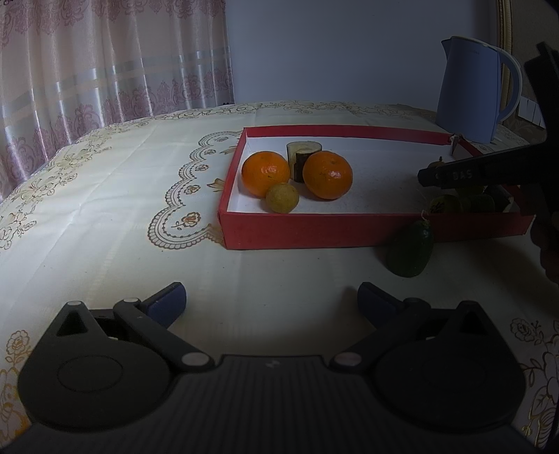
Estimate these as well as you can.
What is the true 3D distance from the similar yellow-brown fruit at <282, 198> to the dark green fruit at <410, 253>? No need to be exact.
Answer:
about 107 mm
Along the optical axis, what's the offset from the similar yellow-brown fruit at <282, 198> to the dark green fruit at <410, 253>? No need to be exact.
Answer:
about -55 mm
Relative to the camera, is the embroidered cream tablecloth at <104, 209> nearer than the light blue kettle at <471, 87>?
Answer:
yes
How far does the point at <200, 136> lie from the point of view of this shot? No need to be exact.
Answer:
about 408 mm
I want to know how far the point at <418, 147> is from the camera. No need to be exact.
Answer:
about 321 mm
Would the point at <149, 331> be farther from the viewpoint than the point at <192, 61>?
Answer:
no
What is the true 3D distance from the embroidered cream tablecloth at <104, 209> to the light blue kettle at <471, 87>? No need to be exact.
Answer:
about 669 mm
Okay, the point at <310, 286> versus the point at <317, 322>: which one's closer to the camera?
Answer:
the point at <317, 322>
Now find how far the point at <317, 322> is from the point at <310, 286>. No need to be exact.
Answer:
about 27 mm
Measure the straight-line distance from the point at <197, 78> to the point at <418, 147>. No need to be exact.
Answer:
about 1076 mm
